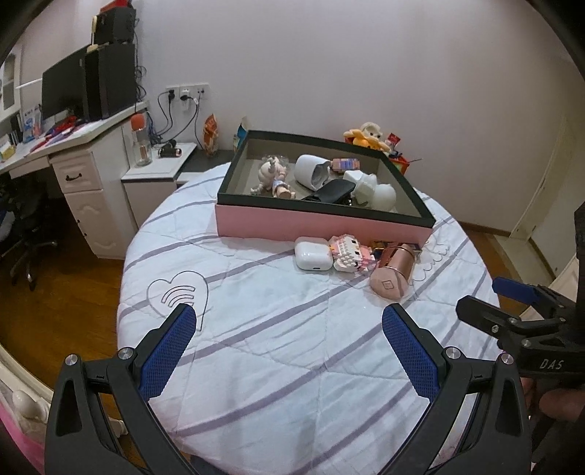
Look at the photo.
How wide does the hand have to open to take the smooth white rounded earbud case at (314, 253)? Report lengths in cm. 4.1 centimeters
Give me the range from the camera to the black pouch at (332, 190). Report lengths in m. 0.334 meters
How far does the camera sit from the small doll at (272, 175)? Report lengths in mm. 314 millimeters
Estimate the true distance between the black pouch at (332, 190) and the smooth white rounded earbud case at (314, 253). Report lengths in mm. 133 millimeters
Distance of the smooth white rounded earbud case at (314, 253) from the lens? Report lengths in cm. 24.6 centimeters
